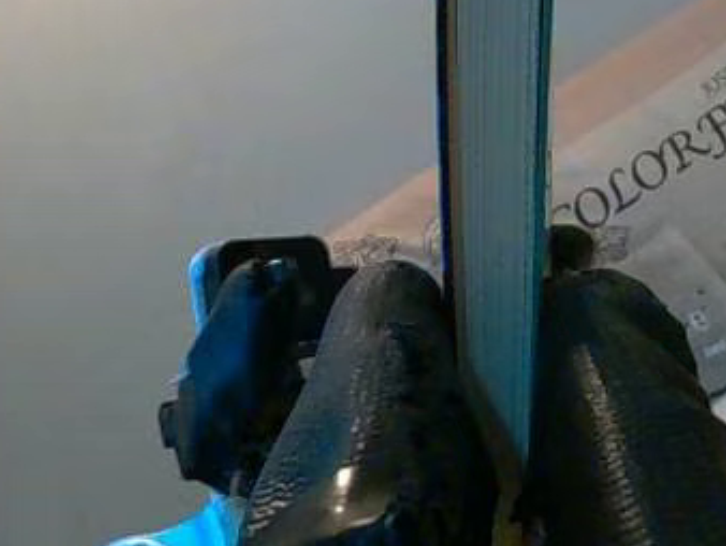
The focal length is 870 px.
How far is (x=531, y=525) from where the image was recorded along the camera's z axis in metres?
0.071

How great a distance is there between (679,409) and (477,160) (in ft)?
0.084

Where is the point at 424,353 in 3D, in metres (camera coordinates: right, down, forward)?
(0.005, 0.006, 0.070)

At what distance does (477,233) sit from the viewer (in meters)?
0.074

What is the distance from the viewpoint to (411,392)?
67 millimetres

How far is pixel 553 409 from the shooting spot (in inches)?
2.70

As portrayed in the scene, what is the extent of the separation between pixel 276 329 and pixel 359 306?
225 mm

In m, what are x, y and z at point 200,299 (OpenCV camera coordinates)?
(-0.058, 0.009, 0.319)

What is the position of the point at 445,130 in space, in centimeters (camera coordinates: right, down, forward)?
(0.7, -1.2, 7.4)

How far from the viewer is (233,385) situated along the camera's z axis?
298 millimetres

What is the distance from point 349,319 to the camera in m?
0.075

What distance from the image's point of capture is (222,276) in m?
0.313

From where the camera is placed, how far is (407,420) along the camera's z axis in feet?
0.215

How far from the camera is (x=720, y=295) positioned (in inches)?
41.88
